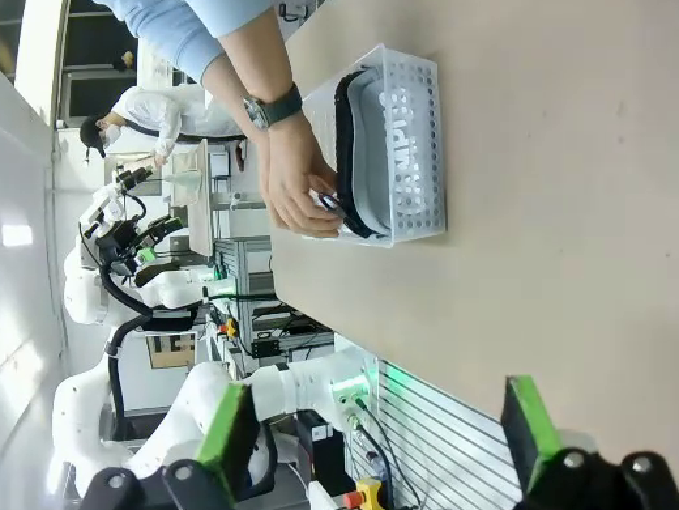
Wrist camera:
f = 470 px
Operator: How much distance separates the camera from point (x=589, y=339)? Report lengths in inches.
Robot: It's roughly 13.2 inches from the lens.
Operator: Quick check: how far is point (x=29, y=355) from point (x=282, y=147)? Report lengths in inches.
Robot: Close to 185.1 inches.
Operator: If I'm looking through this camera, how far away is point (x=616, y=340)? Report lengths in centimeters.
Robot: Around 31.1 centimeters.
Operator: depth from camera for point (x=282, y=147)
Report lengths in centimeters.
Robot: About 52.4 centimeters.
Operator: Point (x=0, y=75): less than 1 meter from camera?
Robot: no
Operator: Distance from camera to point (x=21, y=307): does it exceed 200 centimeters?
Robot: yes
